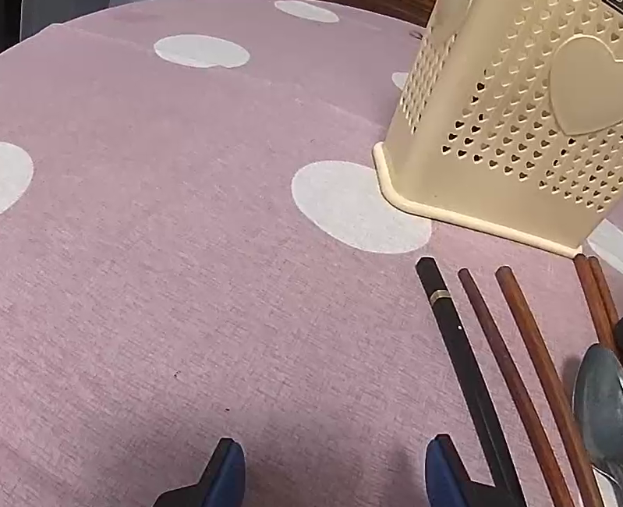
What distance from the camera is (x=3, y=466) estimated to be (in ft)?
0.327

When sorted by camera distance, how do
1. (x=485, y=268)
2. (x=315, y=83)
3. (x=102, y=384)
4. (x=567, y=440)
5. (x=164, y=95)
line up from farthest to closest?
(x=315, y=83), (x=164, y=95), (x=485, y=268), (x=567, y=440), (x=102, y=384)

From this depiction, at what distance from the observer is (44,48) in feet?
0.908

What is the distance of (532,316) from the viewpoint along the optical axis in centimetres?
19.3

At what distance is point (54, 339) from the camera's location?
13.3cm

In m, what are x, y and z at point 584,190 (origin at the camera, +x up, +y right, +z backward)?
(0.038, 0.142, -0.222)

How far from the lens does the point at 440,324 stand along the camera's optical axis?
0.587 feet

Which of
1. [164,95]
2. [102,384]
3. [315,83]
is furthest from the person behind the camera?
[315,83]

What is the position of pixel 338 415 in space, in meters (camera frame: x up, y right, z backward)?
(-0.049, 0.008, -0.141)

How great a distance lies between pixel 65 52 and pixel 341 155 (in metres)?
0.205

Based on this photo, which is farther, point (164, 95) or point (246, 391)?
point (164, 95)

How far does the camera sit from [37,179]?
0.596ft

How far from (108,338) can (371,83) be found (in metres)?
0.282

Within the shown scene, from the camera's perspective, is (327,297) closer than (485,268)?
Yes

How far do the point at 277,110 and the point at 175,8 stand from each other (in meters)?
0.207

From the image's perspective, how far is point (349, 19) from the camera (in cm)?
48.7

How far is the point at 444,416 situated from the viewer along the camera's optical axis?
150 millimetres

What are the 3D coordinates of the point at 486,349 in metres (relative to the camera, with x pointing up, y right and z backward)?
(-0.037, 0.069, -0.178)

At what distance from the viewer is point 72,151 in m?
0.201

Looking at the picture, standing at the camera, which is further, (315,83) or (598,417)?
(315,83)

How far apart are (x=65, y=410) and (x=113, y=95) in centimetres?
19.0

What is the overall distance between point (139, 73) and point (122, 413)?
224 millimetres

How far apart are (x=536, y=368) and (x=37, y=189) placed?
8.74 inches
